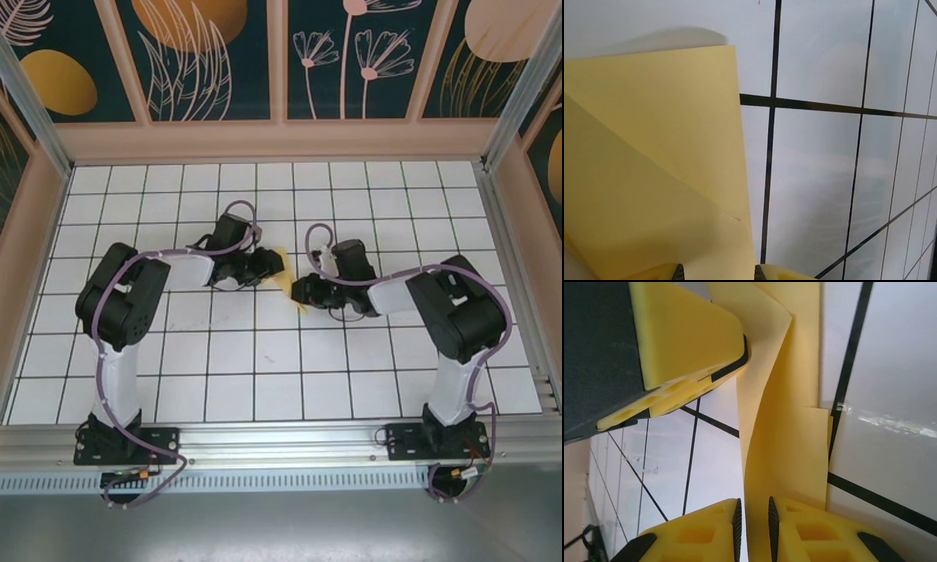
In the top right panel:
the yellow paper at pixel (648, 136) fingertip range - 2 inches
